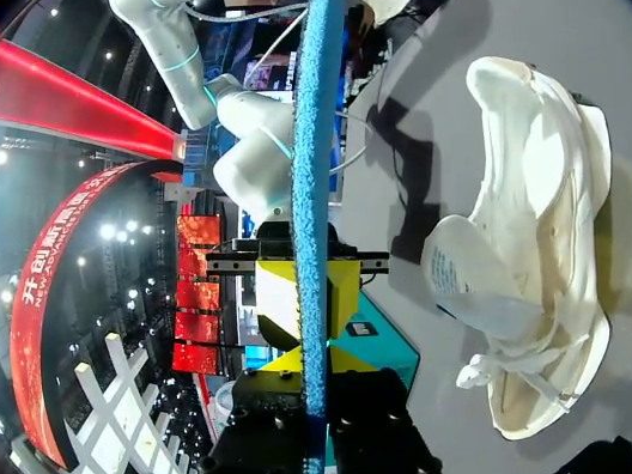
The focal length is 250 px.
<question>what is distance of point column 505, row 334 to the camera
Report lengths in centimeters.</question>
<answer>9.2 cm</answer>
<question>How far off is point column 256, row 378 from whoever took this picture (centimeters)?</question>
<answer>7.9 cm</answer>
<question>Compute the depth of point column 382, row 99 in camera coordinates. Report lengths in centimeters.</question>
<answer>55.8 cm</answer>
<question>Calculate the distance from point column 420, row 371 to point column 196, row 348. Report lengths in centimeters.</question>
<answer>740.3 cm</answer>
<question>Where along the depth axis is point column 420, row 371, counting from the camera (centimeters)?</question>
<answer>33.7 cm</answer>
